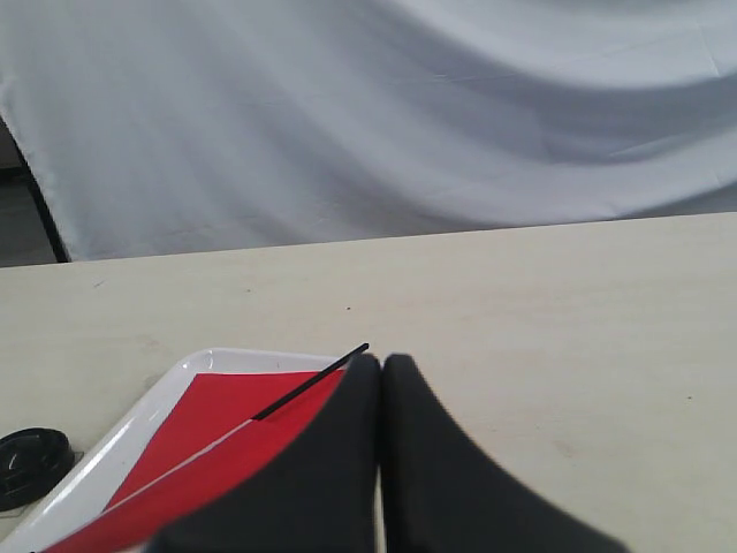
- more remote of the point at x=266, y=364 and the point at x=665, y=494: the point at x=266, y=364
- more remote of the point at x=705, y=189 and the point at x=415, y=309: the point at x=705, y=189
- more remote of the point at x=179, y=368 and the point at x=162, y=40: the point at x=162, y=40
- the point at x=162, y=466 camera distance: 0.40m
